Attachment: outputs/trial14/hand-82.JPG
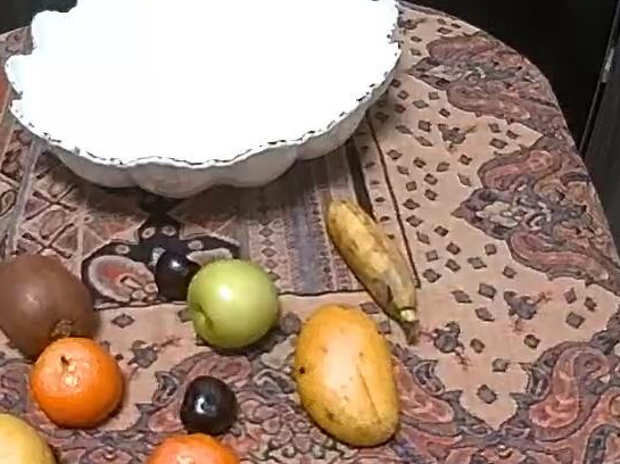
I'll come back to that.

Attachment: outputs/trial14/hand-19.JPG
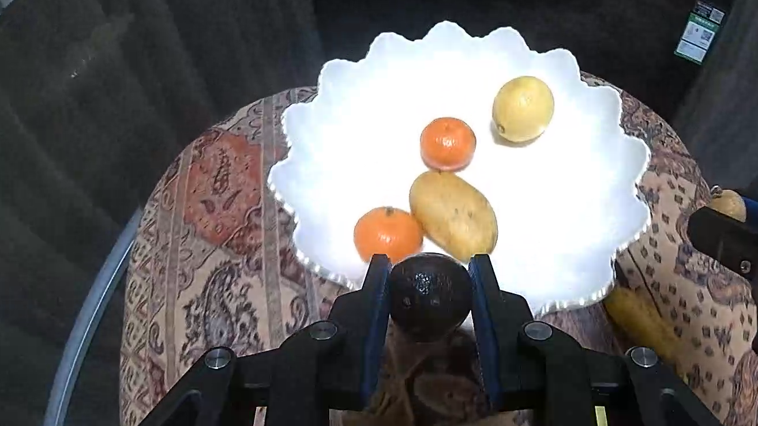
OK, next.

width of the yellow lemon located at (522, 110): 5.3 cm
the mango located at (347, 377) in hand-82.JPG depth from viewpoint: 33.6 cm
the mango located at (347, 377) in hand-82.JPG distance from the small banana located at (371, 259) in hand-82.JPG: 7.9 cm
